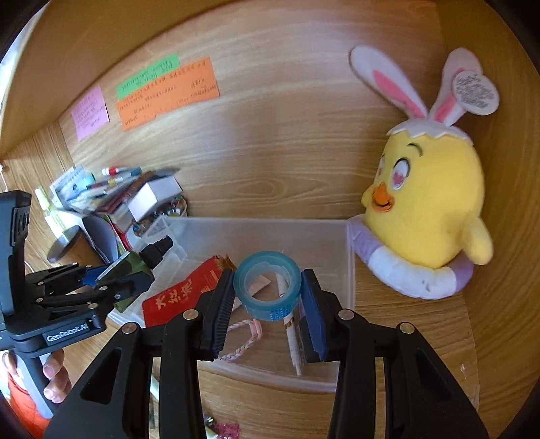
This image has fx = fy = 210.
How much more depth does the blue tape roll at (268, 285) have than the yellow chick plush at (429, 202)?
Answer: My estimate is 4.5 inches.
Say which is nearer to the lens: point (317, 192) or point (231, 212).
Answer: Point (317, 192) is the nearer one.
Distance from camera to point (384, 140) minus distance to point (403, 282): what is it?
Answer: It's 3.7 inches farther away.
